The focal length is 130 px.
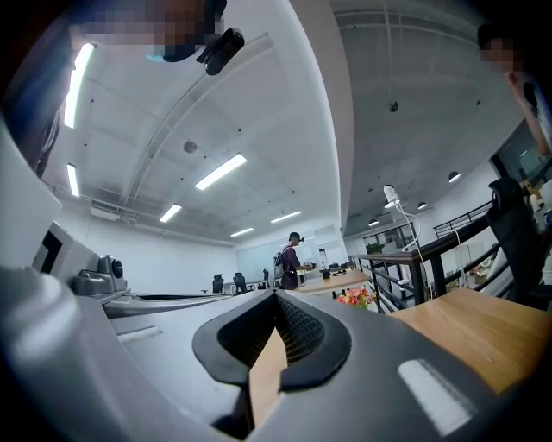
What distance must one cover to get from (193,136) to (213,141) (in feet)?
1.305

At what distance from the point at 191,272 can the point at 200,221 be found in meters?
2.172

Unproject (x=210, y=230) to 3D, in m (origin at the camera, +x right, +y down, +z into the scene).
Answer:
(-2.927, 0.339, 5.414)

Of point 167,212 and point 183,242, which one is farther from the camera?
point 183,242

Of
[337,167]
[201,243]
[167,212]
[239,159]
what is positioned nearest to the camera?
[337,167]

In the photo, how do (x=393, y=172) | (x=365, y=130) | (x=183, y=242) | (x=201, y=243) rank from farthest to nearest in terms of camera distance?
1. (x=201, y=243)
2. (x=183, y=242)
3. (x=393, y=172)
4. (x=365, y=130)

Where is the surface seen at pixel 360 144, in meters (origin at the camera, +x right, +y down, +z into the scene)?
(2.085, -1.958, 2.637)

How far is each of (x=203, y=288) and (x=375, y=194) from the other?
27.304ft

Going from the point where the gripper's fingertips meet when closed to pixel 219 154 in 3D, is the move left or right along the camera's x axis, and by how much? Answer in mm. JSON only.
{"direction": "left", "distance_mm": 1254}

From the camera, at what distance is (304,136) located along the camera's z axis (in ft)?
8.242

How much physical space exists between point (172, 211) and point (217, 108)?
2574 millimetres

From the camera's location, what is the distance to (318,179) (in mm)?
4067

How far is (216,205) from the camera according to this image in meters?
4.384

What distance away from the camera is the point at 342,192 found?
7.114ft

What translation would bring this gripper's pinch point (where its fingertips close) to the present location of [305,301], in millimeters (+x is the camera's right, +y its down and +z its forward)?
(28, 6, -18)

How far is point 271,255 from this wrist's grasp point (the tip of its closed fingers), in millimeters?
5686

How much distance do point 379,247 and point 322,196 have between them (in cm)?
362.1

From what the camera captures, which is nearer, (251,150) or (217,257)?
(251,150)

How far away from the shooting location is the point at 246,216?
18.651 ft

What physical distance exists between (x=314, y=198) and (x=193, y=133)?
4644 mm

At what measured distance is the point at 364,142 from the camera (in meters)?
2.561

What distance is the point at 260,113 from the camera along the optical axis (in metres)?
1.902

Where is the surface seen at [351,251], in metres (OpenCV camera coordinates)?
(3.443, 1.315, 5.514)

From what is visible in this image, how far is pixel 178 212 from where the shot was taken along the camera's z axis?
4246 millimetres

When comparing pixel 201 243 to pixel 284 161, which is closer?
pixel 284 161

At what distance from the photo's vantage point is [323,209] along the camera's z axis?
17.457 ft

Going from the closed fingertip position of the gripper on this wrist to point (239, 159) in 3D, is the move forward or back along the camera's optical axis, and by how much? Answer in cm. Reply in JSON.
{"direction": "forward", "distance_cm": 177.9}
